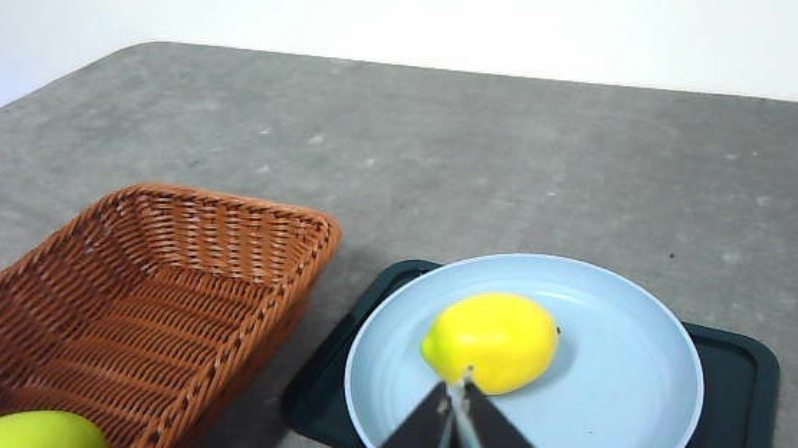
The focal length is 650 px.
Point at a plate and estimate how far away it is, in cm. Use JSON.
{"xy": [610, 415], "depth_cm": 35.7}
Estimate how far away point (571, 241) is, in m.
0.499
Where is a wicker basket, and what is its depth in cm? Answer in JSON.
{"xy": [147, 310], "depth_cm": 45.7}
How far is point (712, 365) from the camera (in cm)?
38.7
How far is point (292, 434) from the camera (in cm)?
37.6
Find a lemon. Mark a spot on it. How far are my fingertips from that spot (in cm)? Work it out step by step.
Where the fingertips would meet: pixel (459, 429), depth ≈ 12.3 cm
Lemon: pixel (498, 336), depth ≈ 34.5 cm
Forward = object depth − fingertip depth = 34.5 − 12.3 = 22.2 cm
Right of the fingertips ≈ 2.2 cm
Down from the fingertips ≈ 0.4 cm
Distance = √(forward² + right² + down²) = √(22.2² + 2.2² + 0.4²) = 22.3 cm
